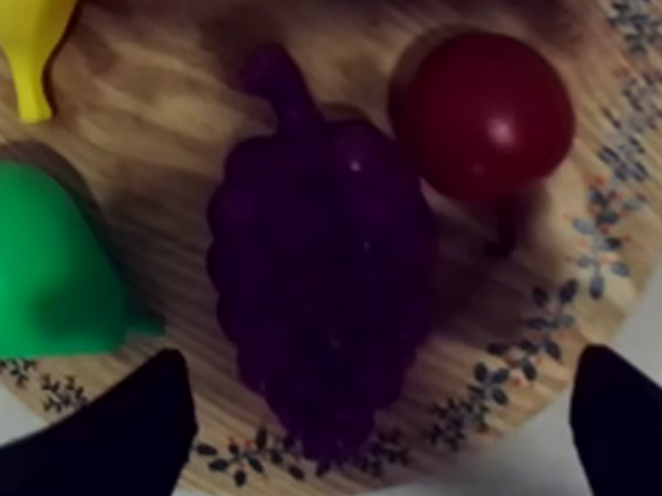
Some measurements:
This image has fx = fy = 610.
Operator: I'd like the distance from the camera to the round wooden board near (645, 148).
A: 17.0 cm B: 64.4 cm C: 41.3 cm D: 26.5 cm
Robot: A
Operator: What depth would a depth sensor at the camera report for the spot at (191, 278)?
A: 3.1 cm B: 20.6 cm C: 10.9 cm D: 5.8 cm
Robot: B
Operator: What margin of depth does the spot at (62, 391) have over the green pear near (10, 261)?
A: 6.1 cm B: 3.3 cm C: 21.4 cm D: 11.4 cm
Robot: A
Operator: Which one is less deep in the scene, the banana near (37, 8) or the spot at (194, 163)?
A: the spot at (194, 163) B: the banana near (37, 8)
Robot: B
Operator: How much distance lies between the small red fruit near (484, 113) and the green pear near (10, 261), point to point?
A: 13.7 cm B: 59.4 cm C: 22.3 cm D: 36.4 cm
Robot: A
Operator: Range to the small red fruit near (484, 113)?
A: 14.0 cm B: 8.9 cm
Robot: A
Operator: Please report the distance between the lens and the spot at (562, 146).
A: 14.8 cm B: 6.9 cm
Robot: A
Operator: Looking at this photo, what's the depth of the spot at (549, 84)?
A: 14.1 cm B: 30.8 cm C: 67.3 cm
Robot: A
